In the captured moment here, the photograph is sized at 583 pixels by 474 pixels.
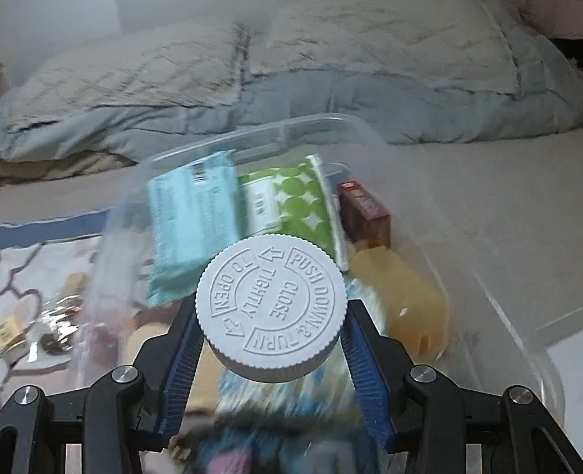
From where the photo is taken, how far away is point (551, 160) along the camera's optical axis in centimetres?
59.4

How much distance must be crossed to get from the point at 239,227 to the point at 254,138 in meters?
0.13

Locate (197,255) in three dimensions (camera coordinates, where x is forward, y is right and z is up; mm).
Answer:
(268, -75, -15)

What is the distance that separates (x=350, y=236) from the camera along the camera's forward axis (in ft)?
1.07

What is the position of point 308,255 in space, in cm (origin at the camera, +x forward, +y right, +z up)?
(11.4, 0.6, -0.6)

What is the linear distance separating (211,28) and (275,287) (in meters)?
0.86

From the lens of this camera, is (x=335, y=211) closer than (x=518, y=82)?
Yes

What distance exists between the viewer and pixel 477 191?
55.9 centimetres

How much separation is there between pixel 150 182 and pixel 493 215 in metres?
0.51

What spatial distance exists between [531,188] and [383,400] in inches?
25.69

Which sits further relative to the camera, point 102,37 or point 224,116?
point 102,37

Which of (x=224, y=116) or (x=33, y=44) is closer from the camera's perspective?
(x=224, y=116)

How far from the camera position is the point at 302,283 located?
0.356ft

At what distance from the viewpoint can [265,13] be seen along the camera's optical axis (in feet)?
3.14

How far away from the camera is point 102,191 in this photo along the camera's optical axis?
26.56 inches

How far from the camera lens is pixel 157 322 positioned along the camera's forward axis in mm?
218

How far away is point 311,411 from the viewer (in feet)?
0.48

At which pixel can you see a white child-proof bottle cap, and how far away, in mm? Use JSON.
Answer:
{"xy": [271, 315], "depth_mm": 103}
